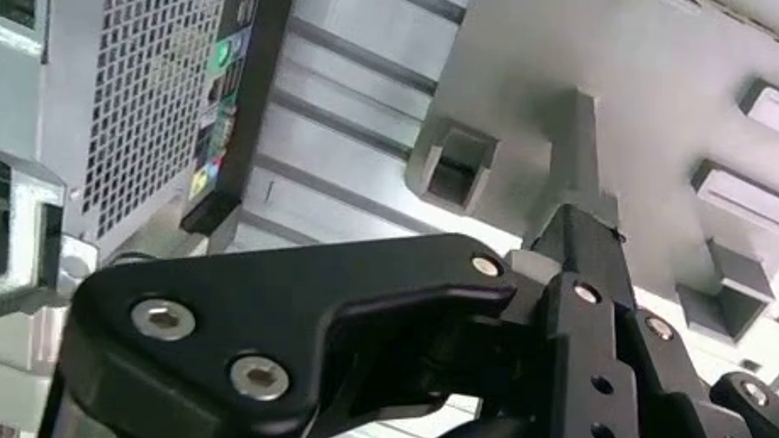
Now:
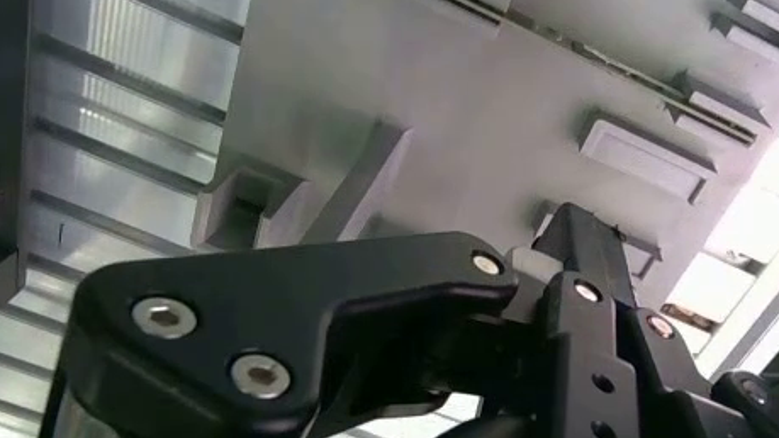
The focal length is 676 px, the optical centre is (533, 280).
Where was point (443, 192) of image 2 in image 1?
[620, 152]
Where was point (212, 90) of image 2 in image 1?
[429, 64]
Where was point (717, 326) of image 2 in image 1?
out of view
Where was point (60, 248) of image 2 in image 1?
[266, 204]
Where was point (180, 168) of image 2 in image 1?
[388, 133]
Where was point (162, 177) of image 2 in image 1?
[370, 140]
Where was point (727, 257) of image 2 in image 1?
out of view
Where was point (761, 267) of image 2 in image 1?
out of view
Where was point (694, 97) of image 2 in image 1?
out of view
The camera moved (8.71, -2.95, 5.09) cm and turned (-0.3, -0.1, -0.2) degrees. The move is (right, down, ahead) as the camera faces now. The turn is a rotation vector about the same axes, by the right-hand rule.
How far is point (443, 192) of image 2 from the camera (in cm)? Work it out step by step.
Match in image 1: (620, 152)
Lens distortion: small
With the camera's turn undone = (620, 152) rotated by (0.3, 0.1, 0.2) degrees = (622, 149)
Parallax in x = 622 - 443 = 179 px
Pixels from centre = 622 - 533 = 89 px
Depth = (focal length * move right - pixels from centre * move ahead) / parallax = (676 * 8.71 - 89 * 5.09) / 179 = (5887.96 - 453.01) / 179 = 5434.95 / 179 = 30.4 cm
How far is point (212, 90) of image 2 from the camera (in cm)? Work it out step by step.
Match in image 1: (429, 64)
Lens distortion: small
With the camera's turn undone = (429, 64) rotated by (0.3, 0.1, 0.2) degrees = (431, 60)
Parallax in x = 431 - 212 = 219 px
Pixels from centre = 431 - 533 = -102 px
Depth = (focal length * move right - pixels from centre * move ahead) / parallax = (676 * 8.71 - (-102) * 5.09) / 219 = (5887.96 - (-519.18)) / 219 = 6407.14 / 219 = 29.3 cm
